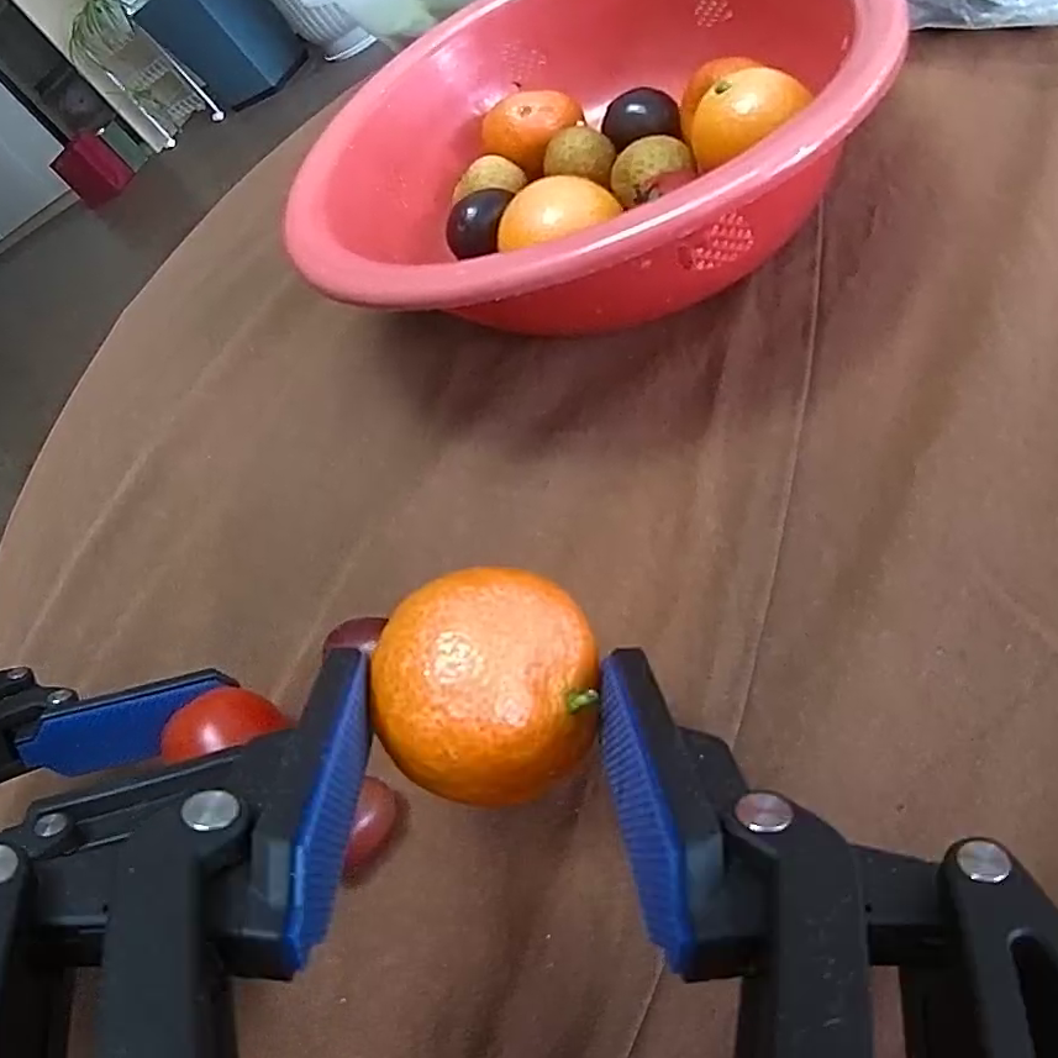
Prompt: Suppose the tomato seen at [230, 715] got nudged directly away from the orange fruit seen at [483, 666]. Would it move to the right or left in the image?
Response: left

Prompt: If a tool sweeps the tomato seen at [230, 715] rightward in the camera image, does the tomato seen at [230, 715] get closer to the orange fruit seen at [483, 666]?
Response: yes

